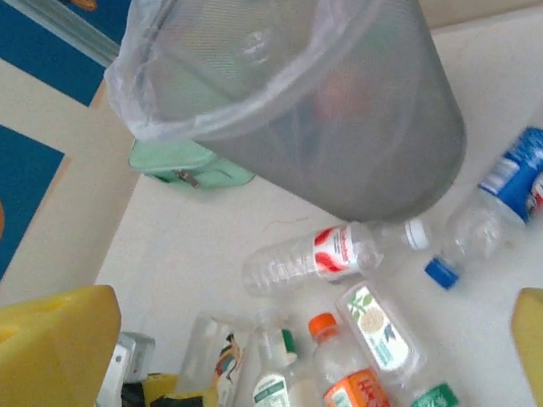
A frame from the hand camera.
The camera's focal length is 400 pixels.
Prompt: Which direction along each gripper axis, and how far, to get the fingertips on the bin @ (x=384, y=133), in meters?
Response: right: 0.06 metres, then down: 0.05 metres, then forward: 0.23 metres

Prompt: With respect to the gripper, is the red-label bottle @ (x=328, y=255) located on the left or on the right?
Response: right

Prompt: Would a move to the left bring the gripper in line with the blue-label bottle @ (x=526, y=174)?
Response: no

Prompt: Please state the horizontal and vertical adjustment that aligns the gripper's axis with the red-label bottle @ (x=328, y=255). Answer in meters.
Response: right: 0.01 metres, then down: 0.21 metres

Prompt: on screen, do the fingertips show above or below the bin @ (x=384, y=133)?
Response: below

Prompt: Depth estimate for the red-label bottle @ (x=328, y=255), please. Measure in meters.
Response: about 0.42 metres

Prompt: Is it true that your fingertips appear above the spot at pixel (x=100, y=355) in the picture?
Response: yes

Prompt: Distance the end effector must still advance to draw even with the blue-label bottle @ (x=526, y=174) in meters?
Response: about 0.24 metres

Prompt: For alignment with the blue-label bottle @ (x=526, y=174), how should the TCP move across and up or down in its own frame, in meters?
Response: right: 0.19 metres, then down: 0.09 metres

